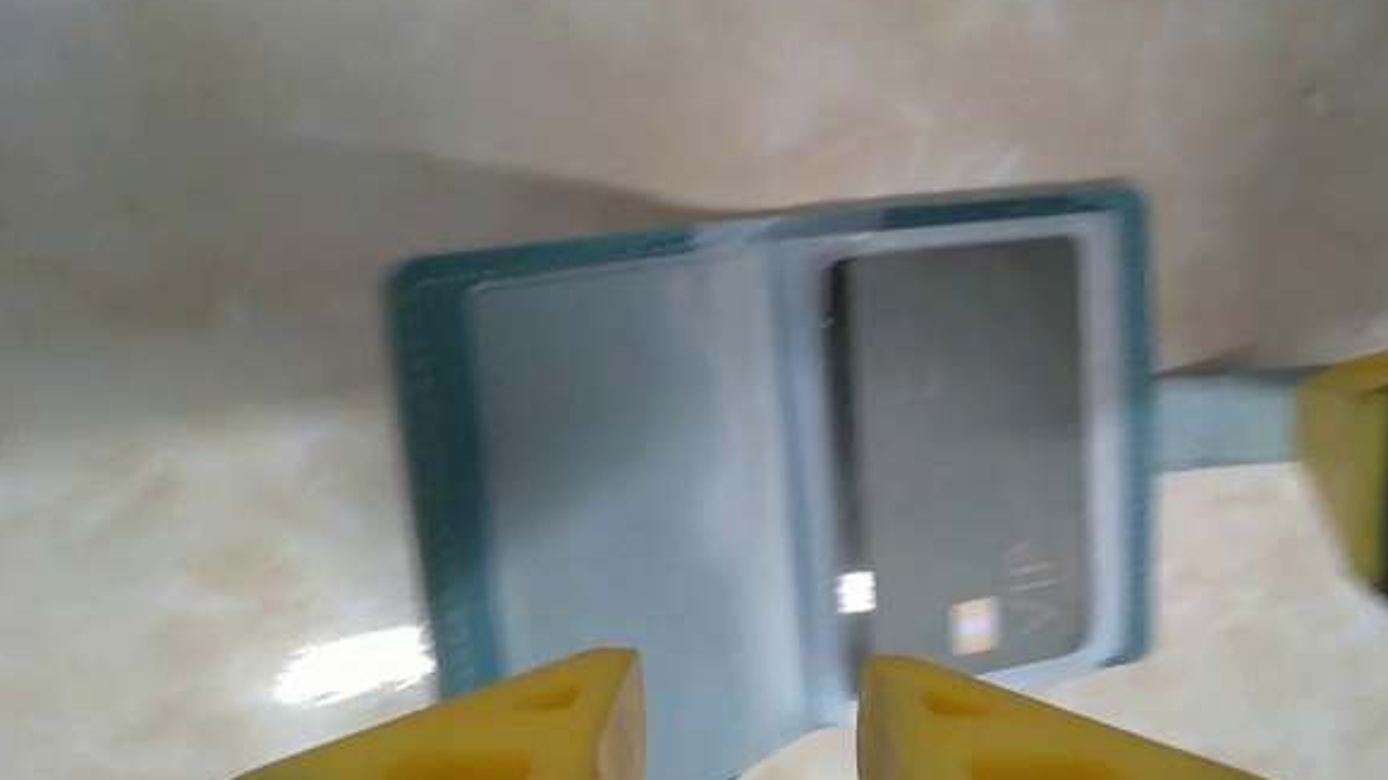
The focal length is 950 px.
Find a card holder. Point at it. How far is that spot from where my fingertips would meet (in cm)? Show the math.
Where the fingertips would meet: pixel (753, 698), depth ≈ 9.4 cm
Card holder: pixel (594, 491), depth ≈ 16.2 cm
Forward = object depth - fingertip depth = 16.2 - 9.4 = 6.8 cm
Right of the fingertips ≈ -2.7 cm
Down from the fingertips ≈ -1.1 cm
Total distance = √(forward² + right² + down²) = √(6.8² + (-2.7)² + (-1.1)²) = 7.4 cm
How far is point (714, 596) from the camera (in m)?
0.17
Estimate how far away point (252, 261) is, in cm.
15.5
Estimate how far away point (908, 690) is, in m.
0.08
